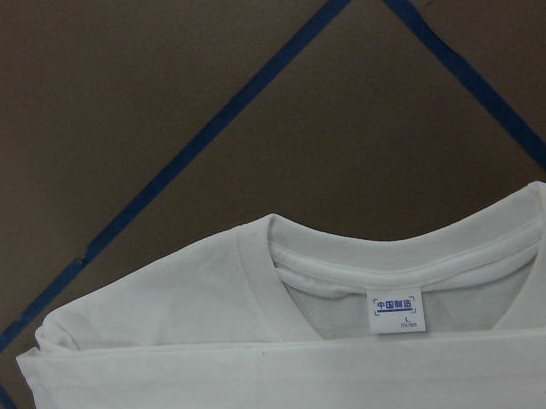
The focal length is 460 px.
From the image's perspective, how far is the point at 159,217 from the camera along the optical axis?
0.306 meters

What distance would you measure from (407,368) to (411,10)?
204 millimetres

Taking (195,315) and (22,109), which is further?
(22,109)

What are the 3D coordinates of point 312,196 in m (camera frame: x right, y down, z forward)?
(0.024, -0.005, 0.278)

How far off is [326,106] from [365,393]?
0.172 metres

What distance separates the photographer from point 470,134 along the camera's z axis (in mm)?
256

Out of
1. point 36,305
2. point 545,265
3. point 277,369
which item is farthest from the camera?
point 36,305

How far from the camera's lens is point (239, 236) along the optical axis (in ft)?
0.935

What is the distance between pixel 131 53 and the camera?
30.6 cm

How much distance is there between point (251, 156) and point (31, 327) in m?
0.210

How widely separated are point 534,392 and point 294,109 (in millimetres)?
208

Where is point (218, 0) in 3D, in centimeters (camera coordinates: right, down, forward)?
(-3.4, -12.7, 29.1)

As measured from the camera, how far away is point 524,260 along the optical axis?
0.250 meters

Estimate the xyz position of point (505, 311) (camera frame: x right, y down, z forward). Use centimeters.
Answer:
(12.8, 5.9, 25.3)

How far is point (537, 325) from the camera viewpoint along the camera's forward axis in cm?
24.9

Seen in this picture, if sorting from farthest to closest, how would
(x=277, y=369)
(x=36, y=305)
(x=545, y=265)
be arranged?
(x=36, y=305)
(x=277, y=369)
(x=545, y=265)

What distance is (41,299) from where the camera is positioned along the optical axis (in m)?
0.337

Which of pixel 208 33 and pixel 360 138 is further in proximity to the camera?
pixel 208 33

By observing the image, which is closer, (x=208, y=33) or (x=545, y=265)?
(x=545, y=265)

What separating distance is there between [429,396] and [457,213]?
106 millimetres

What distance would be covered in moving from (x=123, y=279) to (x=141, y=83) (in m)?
0.131

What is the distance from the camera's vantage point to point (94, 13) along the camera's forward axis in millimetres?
314

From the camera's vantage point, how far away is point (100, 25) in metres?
0.313
